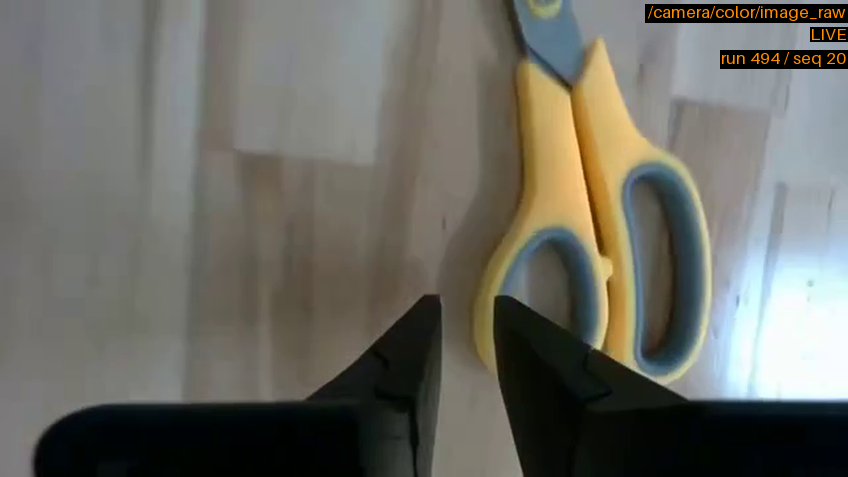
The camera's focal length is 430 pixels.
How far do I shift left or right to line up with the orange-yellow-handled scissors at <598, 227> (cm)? right 3.7
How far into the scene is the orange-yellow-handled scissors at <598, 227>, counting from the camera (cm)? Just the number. 12.3
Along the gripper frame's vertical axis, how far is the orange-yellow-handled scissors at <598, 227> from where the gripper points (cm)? up 1.5
